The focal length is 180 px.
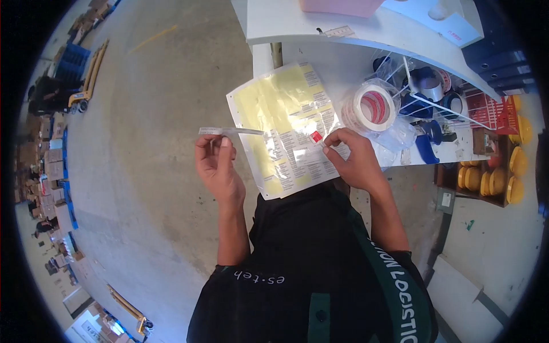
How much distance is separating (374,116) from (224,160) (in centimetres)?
39.6

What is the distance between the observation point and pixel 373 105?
39.1cm

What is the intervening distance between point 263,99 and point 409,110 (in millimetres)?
397

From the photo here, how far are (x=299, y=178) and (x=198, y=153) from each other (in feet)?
0.876

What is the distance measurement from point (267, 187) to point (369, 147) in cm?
28.1

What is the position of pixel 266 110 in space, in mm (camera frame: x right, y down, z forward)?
(-40, -164, 428)

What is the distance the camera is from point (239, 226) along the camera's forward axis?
0.329m

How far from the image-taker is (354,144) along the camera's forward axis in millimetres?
267

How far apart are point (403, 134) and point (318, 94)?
0.260 m

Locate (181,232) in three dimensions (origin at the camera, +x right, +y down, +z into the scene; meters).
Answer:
(-0.969, 0.568, 1.441)

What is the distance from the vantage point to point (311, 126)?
42.9 cm

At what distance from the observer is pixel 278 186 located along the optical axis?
1.504 ft

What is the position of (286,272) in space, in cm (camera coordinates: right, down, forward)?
(1.0, 19.9, 31.9)

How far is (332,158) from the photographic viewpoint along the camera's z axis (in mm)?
299

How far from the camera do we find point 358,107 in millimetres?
333

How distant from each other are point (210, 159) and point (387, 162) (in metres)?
0.444

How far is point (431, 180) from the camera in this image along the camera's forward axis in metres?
1.258

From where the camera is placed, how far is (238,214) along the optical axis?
310 millimetres
